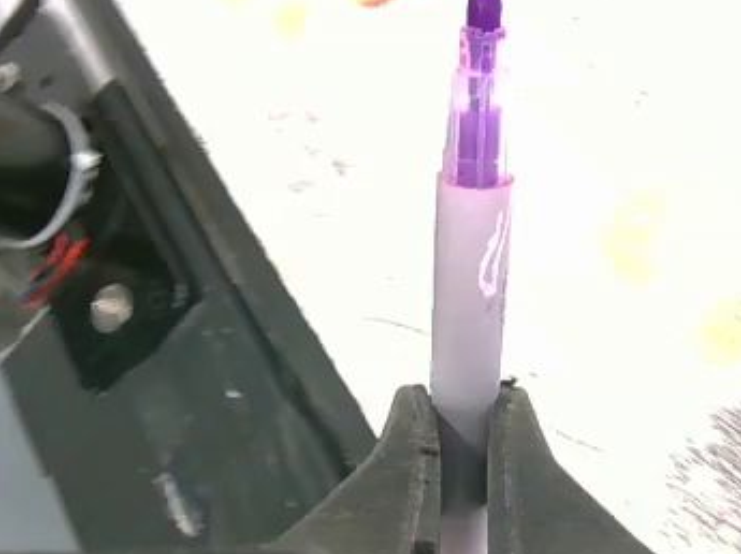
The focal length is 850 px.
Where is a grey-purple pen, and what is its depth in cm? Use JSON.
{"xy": [473, 179], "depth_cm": 11.6}
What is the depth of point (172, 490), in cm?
33.3
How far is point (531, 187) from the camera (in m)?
0.281
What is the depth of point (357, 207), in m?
0.312
